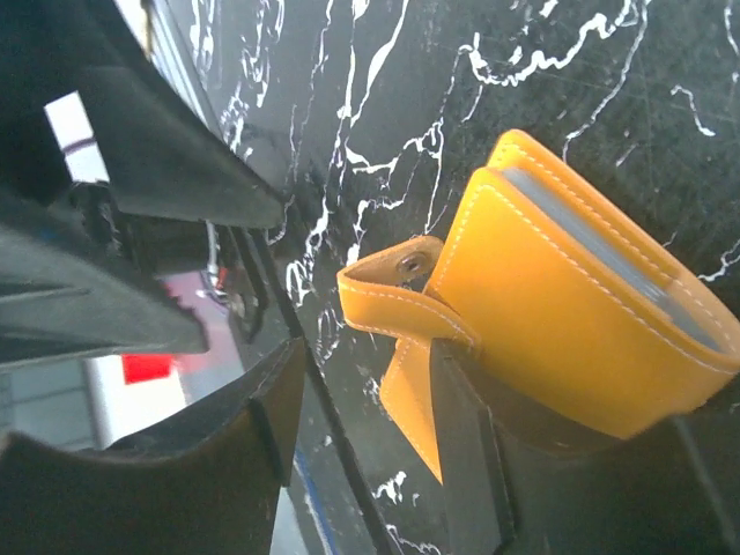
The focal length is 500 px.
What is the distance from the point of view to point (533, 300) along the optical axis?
0.399 feet

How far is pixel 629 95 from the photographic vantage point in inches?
4.48

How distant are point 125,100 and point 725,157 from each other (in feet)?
0.613

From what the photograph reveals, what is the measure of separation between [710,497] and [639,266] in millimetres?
89

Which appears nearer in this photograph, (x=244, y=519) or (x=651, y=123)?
(x=244, y=519)

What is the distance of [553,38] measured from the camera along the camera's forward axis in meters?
0.128

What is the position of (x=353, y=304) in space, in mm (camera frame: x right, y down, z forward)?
(-5, 8, 149)

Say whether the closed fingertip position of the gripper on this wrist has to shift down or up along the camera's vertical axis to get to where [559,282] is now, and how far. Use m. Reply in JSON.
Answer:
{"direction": "up", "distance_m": 0.019}

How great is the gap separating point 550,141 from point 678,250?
0.143ft

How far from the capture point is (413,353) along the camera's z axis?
0.162m

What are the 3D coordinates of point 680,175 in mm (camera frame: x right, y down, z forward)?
(67, -22, 107)

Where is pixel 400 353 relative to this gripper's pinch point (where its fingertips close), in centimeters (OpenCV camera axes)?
(1.1, 0.5, 2.1)

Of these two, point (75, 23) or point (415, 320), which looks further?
point (75, 23)

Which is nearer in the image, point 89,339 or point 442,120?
point 89,339

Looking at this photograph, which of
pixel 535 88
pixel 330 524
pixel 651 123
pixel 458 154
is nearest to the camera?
pixel 651 123

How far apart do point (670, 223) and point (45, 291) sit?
158mm

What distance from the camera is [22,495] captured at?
1.37 inches

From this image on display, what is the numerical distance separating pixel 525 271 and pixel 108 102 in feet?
0.532

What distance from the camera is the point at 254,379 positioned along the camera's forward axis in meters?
0.107

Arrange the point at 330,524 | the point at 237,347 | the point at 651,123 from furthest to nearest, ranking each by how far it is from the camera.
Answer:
the point at 237,347, the point at 330,524, the point at 651,123

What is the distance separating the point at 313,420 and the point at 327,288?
0.367ft

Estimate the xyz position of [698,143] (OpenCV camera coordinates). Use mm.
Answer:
(68, -28, 103)

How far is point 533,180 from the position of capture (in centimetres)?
12.6

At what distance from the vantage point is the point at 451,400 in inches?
4.15

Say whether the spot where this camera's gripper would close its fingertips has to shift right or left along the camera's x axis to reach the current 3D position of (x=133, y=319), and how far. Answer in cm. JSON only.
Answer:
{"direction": "left", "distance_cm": 6.6}

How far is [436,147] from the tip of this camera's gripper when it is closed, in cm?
7.5

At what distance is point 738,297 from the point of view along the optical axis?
10.1cm
